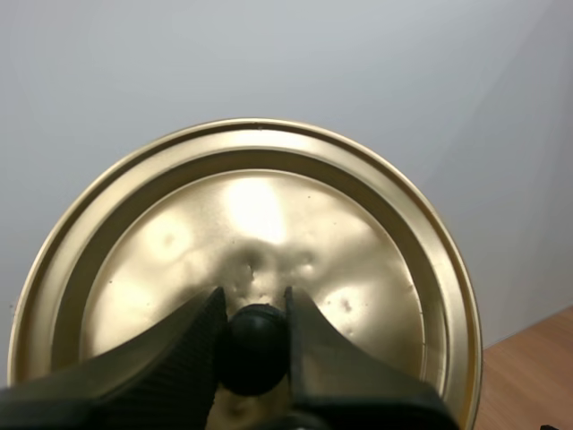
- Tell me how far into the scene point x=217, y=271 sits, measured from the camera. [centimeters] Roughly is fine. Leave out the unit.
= 15
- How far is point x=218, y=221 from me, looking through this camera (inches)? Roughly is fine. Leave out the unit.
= 6
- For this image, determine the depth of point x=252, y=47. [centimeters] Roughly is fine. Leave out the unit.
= 43
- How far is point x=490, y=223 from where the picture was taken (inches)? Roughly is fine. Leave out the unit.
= 23
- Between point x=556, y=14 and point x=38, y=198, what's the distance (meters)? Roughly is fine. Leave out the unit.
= 0.77
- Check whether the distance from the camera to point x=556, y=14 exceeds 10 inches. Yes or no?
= Yes.
